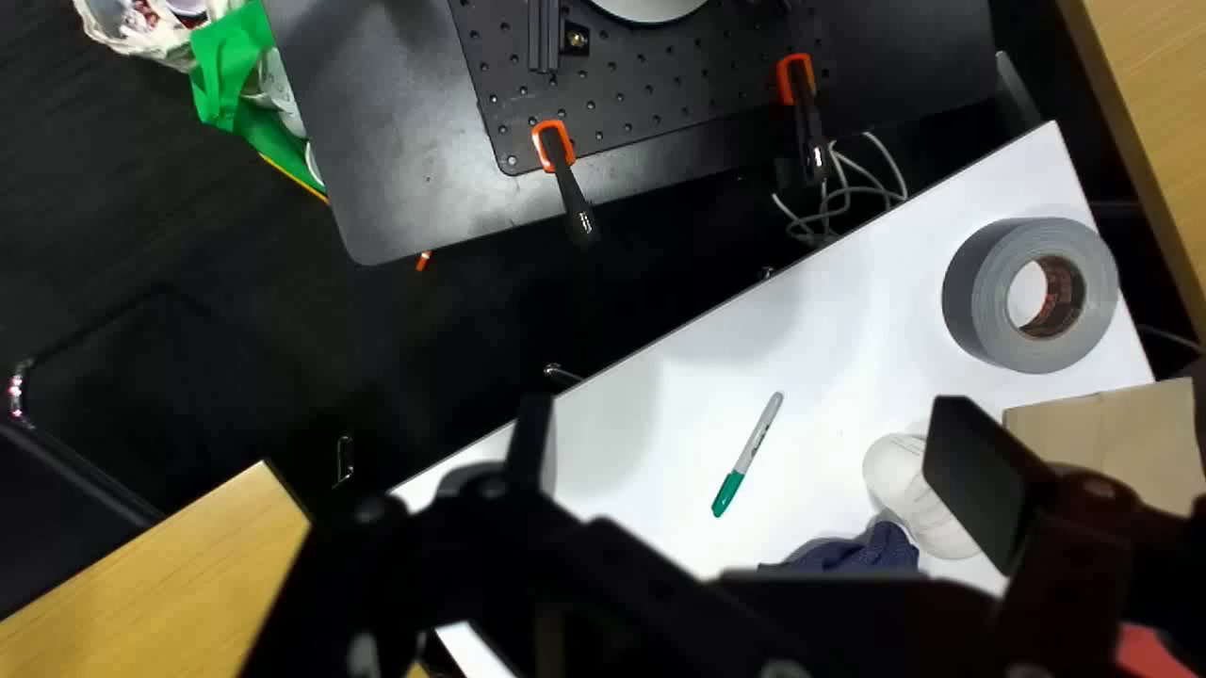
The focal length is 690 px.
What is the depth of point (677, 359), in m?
0.651
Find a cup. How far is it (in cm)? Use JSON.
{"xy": [907, 484], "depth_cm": 61.7}
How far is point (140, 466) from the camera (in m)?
1.324
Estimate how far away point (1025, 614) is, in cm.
7.8
